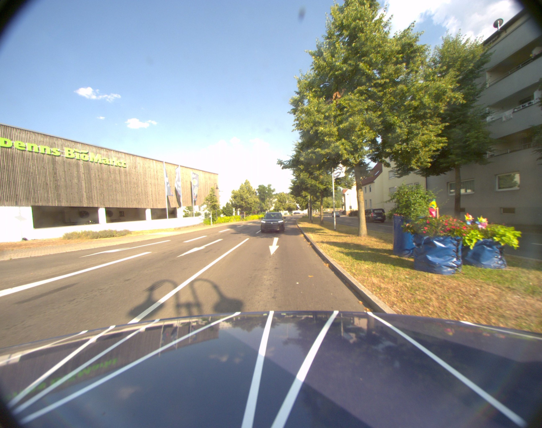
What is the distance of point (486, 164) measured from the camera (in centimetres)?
1348

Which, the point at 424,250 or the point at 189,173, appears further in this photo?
the point at 189,173

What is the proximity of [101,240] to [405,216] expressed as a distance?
17.8 metres

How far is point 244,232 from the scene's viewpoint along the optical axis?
56.7ft

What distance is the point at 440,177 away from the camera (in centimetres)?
2000

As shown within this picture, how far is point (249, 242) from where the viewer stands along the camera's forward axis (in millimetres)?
10850

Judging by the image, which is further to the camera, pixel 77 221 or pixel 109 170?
pixel 77 221

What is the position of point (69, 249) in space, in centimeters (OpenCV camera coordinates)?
(-1077, 176, 1011)

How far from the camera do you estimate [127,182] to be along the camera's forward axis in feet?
67.1

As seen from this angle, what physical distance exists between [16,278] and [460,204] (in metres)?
28.2

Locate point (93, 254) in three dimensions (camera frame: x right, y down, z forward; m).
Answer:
(-8.39, 1.80, 8.94)

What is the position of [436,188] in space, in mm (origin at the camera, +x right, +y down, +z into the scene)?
(17799, -3001, 20611)

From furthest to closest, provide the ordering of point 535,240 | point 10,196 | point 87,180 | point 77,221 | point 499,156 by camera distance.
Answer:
1. point 77,221
2. point 87,180
3. point 499,156
4. point 10,196
5. point 535,240

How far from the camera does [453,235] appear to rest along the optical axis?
3.75 m

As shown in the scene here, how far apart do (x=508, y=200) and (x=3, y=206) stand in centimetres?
3608

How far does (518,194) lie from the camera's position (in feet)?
44.2

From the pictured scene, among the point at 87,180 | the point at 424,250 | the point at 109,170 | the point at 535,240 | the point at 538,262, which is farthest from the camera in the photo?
the point at 109,170

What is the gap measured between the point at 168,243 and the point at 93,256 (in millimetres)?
3712

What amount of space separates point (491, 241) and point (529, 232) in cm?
1242

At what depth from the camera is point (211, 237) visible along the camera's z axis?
558 inches

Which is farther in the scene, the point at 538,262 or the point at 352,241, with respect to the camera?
the point at 352,241

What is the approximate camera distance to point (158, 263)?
22.4ft

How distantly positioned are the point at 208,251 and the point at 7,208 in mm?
16495
